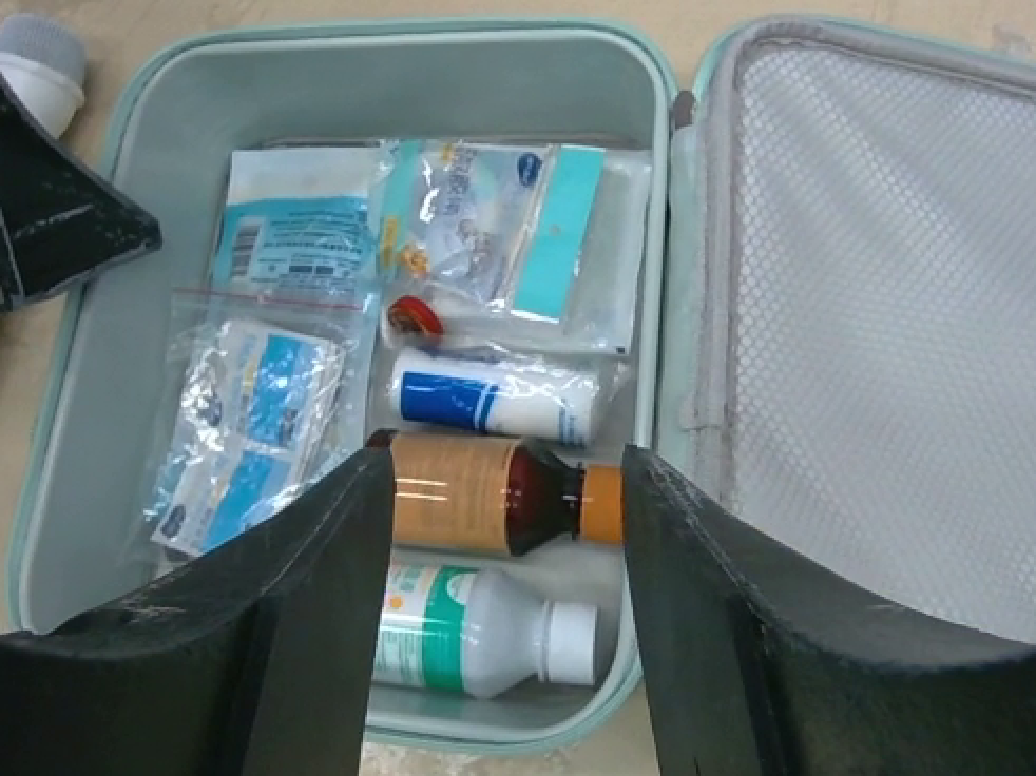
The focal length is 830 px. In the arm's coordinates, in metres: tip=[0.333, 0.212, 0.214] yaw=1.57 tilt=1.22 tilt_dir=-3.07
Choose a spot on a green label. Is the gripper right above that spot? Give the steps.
Green label: pixel (452, 618)
Spot straight below the gripper: (613, 571)
Error right in the image: about -0.051 m
Error up in the image: about -0.020 m
Image right, in the arm's axes = (cos(yaw), sin(yaw)) = (cos(1.57), sin(1.57)) = (0.001, 1.000)
Image up, in the arm's axes = (-sin(yaw), cos(yaw)) = (-1.000, 0.001)
Move = error right * image right + error up * image up = -0.051 * (0.001, 1.000) + (-0.020) * (-1.000, 0.001) = (0.020, -0.051) m
Goal = tip + move = (0.333, 0.212) + (0.020, -0.051) = (0.353, 0.161) m
Length of the move = sqrt(0.020^2 + (-0.051)^2) = 0.055 m
Lined up (within 0.02 m)? 0.055 >= 0.02, so no
